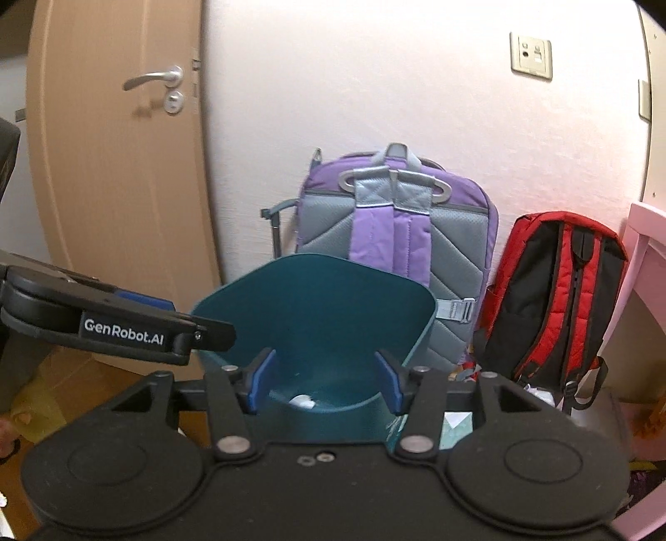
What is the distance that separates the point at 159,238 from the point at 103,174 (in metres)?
0.26

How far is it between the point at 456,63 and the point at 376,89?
0.528 ft

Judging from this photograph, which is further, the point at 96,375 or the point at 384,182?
the point at 96,375

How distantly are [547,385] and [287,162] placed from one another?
0.72 meters

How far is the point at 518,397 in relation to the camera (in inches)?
2.83

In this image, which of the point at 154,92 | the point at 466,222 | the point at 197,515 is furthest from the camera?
the point at 154,92

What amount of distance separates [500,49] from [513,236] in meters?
0.35

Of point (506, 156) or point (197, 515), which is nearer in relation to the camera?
point (197, 515)

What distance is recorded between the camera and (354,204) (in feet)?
1.35

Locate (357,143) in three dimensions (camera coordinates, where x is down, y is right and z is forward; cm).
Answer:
(-27.4, 5.7, 56.2)

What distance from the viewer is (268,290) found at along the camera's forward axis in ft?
1.31

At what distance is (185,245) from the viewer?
28.36 inches

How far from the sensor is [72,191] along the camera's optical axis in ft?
2.21

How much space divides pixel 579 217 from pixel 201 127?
0.84 meters

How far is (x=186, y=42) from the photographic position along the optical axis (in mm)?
468

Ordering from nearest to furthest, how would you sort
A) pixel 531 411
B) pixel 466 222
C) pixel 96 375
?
pixel 531 411
pixel 466 222
pixel 96 375

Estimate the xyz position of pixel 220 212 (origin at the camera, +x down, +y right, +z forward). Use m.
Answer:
(-0.183, -0.283, 0.758)

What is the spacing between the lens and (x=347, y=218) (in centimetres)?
42.3

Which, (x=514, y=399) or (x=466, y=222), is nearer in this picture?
(x=514, y=399)

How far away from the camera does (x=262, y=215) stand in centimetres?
60.3

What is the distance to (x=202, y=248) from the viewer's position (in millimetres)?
719

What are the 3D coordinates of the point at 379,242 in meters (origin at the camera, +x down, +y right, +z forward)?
(-0.053, 0.067, 0.402)

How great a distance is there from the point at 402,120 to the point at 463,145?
0.402 ft
